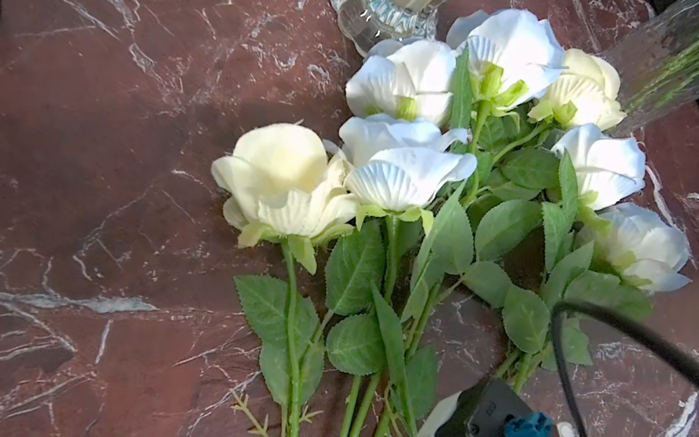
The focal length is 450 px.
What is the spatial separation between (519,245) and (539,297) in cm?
5.7

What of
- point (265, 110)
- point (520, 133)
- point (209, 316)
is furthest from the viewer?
point (520, 133)

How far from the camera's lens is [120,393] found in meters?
0.220

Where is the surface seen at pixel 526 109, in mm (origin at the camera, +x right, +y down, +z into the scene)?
(147, -82, 408)

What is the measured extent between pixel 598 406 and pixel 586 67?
0.843 feet

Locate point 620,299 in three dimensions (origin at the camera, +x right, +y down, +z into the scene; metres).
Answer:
(0.208, 0.061, 0.361)

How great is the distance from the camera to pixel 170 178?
267mm

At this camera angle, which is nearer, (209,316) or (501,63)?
(209,316)

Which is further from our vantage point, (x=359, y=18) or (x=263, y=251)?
(x=359, y=18)

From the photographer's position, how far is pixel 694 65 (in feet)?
1.327

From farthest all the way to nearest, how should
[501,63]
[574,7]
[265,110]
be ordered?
[574,7] → [501,63] → [265,110]

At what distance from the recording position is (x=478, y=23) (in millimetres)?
357

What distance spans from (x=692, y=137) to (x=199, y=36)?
545 millimetres

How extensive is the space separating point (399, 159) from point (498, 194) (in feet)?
0.446

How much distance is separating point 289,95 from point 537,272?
0.238 m

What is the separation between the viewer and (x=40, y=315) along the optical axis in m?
0.214

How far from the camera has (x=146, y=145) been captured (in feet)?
0.871

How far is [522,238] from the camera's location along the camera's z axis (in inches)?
13.87

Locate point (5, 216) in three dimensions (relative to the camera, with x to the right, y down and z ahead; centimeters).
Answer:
(-17.5, -0.1, 22.1)

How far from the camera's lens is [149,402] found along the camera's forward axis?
22.5 cm

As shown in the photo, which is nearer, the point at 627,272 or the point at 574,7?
the point at 627,272

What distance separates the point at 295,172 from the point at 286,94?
0.087 metres

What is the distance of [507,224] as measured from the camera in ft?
1.112
